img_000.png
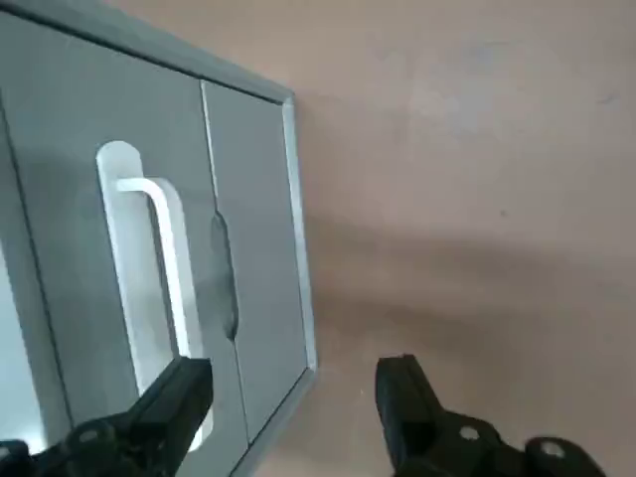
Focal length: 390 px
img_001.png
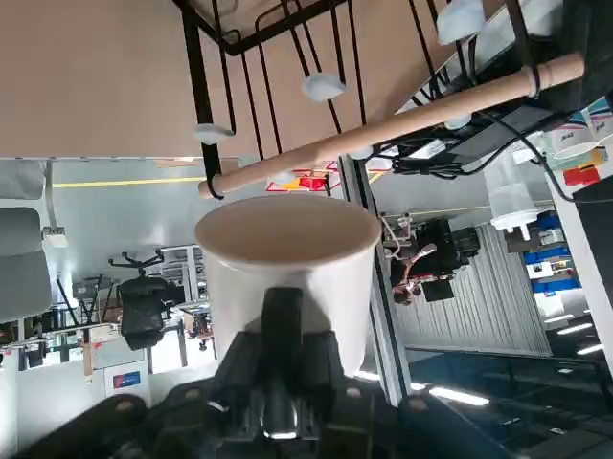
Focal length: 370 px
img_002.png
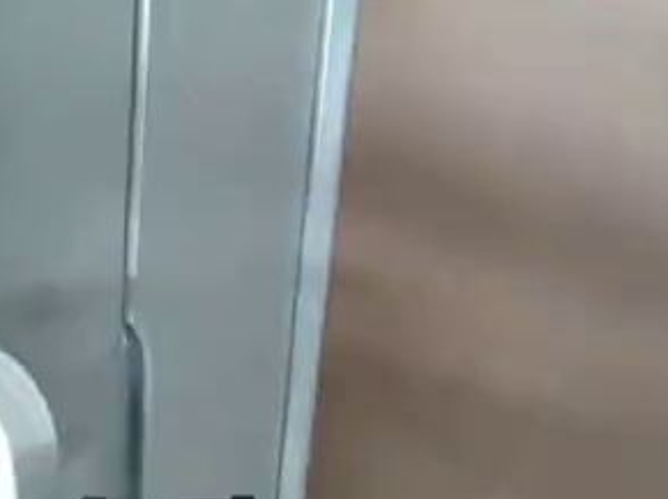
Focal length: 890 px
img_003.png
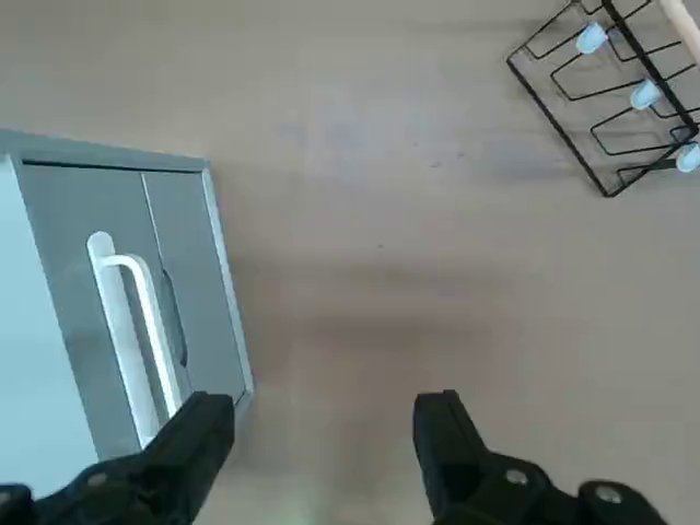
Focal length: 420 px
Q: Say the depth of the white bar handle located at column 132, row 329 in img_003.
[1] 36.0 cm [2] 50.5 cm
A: [1] 36.0 cm
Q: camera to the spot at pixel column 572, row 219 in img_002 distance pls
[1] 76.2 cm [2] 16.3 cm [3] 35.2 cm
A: [3] 35.2 cm
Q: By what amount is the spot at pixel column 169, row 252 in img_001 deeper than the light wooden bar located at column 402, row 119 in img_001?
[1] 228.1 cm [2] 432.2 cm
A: [2] 432.2 cm
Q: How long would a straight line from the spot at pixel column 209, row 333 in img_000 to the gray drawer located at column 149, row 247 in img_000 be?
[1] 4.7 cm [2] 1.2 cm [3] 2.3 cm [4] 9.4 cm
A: [4] 9.4 cm
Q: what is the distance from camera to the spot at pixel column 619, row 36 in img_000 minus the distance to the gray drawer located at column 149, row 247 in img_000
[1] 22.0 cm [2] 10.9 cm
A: [2] 10.9 cm
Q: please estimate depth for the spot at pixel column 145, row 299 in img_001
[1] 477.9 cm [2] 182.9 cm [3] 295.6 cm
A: [1] 477.9 cm
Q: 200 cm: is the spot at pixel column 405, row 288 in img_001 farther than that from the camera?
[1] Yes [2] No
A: [1] Yes
